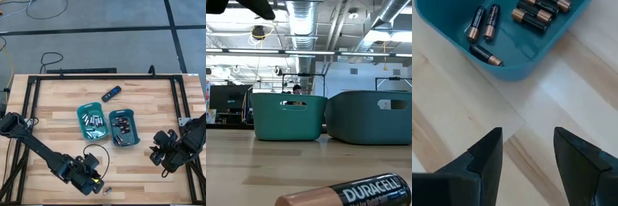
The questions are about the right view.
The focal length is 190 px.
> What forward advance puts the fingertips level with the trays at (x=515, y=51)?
0.156 m
